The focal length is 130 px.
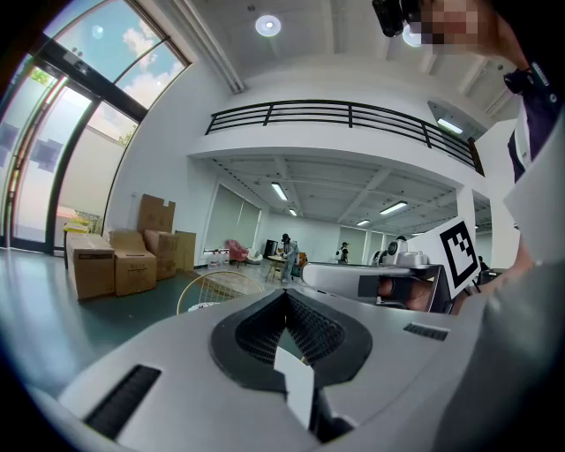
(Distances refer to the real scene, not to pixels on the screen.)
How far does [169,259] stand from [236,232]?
2.828 metres

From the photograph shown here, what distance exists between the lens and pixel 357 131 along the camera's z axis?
5.020 ft

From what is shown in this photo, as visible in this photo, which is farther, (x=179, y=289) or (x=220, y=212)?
(x=220, y=212)

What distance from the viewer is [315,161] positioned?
2.297 metres

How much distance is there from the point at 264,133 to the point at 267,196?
10.224ft

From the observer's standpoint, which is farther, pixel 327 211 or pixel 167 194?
pixel 327 211

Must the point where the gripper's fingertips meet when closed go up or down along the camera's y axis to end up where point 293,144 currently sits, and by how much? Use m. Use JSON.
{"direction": "up", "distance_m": 1.184}

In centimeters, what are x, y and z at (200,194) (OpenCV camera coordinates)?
(-192.7, -69.7, 279.1)

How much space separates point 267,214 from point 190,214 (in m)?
3.726

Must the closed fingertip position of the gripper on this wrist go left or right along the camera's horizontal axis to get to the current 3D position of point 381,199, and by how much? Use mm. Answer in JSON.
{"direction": "right", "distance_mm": 2568}

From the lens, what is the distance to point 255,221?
18.534ft

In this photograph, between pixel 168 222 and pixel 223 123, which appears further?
pixel 223 123

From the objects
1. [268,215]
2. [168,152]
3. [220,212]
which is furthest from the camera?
[268,215]

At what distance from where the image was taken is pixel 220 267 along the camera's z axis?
3.485m

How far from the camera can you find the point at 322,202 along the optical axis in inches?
167.31

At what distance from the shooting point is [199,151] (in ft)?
7.013

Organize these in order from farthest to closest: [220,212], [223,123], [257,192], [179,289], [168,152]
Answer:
[257,192] → [220,212] → [223,123] → [168,152] → [179,289]

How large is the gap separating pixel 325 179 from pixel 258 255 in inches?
148.22

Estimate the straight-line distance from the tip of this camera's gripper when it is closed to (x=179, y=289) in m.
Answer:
2.154

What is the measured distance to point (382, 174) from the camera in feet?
6.446

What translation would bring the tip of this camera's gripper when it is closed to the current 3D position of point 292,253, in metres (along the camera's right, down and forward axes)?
(0.252, 0.778, 3.601)

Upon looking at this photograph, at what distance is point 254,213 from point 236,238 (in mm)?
1442

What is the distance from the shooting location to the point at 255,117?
83.82 inches

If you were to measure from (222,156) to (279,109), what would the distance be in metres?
1.596

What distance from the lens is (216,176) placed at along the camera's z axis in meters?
3.138

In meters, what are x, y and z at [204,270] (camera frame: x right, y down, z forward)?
(-1.957, 1.145, 2.930)

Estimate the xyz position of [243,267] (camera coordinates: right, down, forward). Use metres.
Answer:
(-1.288, 1.395, 4.065)
